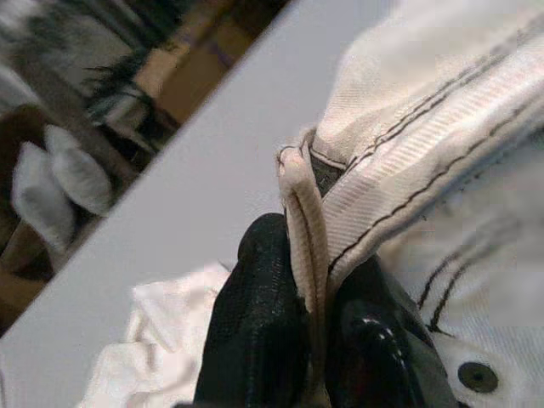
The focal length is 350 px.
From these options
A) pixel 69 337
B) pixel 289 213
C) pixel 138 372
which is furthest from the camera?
pixel 69 337

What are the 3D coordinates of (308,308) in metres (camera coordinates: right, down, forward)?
(0.006, 0.019, 0.063)

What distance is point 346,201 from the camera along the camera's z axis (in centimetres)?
6.6

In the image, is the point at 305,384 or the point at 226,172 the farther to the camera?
the point at 226,172

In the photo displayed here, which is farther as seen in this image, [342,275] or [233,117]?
[233,117]

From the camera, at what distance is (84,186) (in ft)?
3.366

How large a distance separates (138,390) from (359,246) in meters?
0.312

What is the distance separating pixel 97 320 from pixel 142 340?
0.334 ft

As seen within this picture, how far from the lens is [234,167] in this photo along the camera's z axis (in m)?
0.371

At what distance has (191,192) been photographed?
0.401 meters

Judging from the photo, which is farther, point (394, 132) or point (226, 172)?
point (226, 172)

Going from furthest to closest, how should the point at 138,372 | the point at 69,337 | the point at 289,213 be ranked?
the point at 69,337 → the point at 138,372 → the point at 289,213

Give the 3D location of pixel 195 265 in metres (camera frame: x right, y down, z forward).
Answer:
(-0.078, 0.059, 0.335)

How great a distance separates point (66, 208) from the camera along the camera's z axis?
1.086 m

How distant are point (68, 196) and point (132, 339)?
2.990 feet

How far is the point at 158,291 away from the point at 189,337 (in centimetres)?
7.1

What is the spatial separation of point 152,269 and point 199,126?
0.663 feet

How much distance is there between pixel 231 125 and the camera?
41.6 centimetres

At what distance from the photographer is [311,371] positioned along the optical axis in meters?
0.066

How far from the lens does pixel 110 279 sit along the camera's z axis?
0.424 meters

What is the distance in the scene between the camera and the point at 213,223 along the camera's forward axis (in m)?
0.348

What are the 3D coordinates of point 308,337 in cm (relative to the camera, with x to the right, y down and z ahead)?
(0.6, 2.4, 6.3)

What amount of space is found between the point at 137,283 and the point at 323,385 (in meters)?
0.358
